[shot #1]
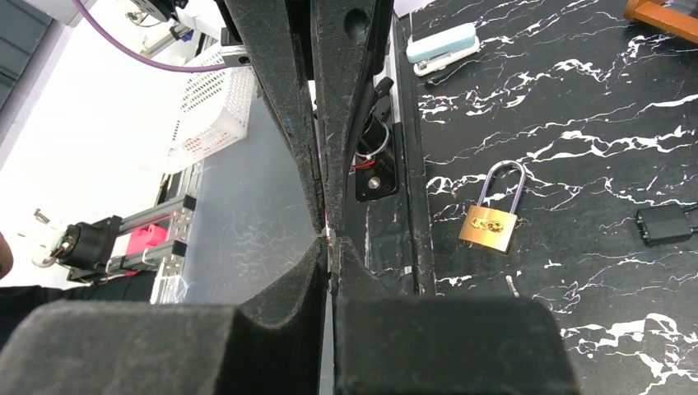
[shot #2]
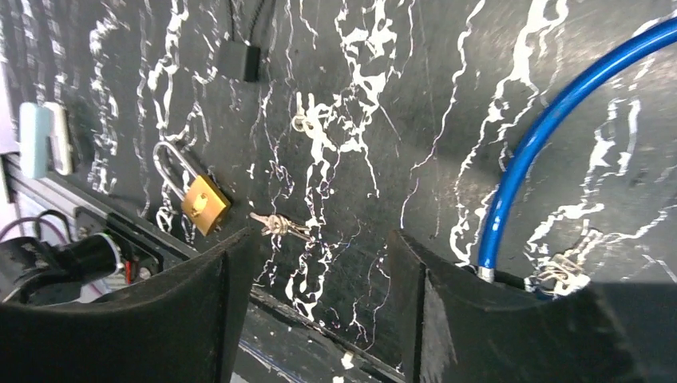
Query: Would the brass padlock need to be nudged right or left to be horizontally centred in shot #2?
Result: Right.
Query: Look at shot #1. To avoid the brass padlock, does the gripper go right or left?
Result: Left.
